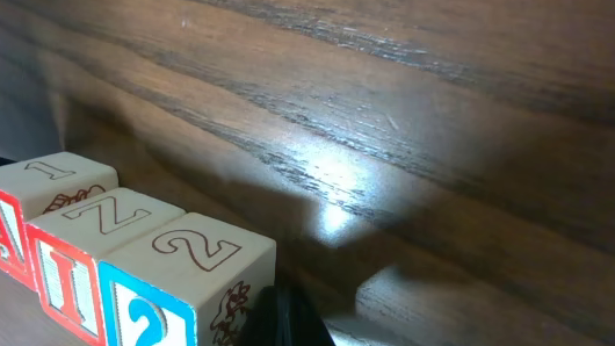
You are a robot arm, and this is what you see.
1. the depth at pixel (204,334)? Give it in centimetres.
7.3cm
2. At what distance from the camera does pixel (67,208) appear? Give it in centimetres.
9.9cm
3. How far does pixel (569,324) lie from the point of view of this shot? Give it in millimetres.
69mm
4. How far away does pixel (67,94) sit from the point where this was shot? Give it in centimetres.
11.6cm
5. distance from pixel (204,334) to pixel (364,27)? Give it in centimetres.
6.7cm
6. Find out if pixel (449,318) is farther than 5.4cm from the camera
yep
